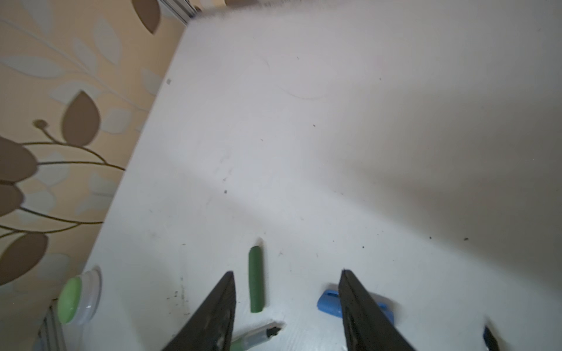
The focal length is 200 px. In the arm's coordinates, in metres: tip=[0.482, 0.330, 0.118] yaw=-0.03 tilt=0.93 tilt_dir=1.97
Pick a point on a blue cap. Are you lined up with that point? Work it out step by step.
Blue cap: pixel (328, 305)
Spot straight below the gripper: (338, 266)
Offset right in the image ~ -0.008 m
Offset up in the image ~ -0.027 m
Image right, in the arm's axes = (cos(yaw), sin(yaw)) = (cos(-0.03), sin(-0.03)) = (1.000, -0.030)
Image up, in the arm's axes = (-sin(yaw), cos(yaw)) = (0.030, 1.000)
Move = offset right * image right + offset up * image up = -0.008 * (1.000, -0.030) + (-0.027) * (0.030, 1.000) = (-0.009, -0.027) m
Goal = tip + move = (0.482, 0.330) + (-0.009, -0.027) = (0.473, 0.303) m
Length of the move = sqrt((-0.009)**2 + (-0.027)**2) = 0.028 m
Lined up (within 0.02 m)? 0.028 >= 0.02, so no
